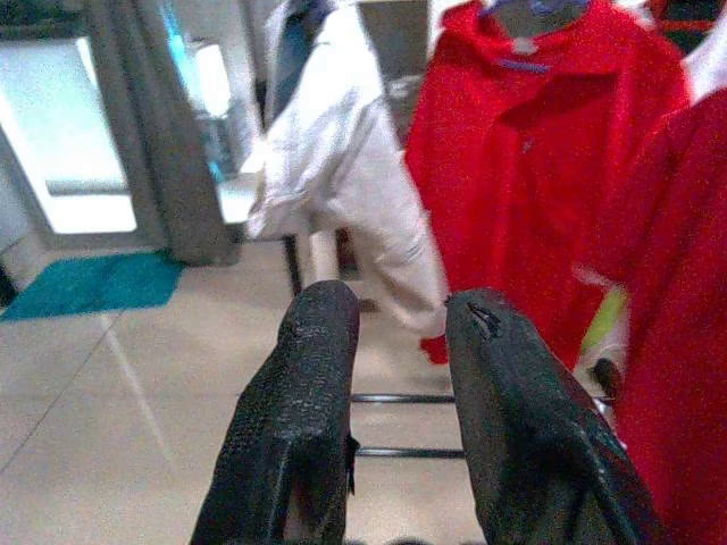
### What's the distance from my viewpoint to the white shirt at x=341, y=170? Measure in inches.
About 22.1 inches

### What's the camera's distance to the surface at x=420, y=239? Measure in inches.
About 23.9 inches

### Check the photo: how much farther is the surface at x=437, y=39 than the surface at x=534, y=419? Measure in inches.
About 23.0 inches

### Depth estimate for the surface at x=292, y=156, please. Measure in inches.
About 21.2 inches

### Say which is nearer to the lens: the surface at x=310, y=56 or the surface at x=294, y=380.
The surface at x=294, y=380

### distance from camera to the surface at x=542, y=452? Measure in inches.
About 2.4 inches

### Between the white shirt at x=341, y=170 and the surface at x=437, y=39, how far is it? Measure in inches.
About 10.0 inches

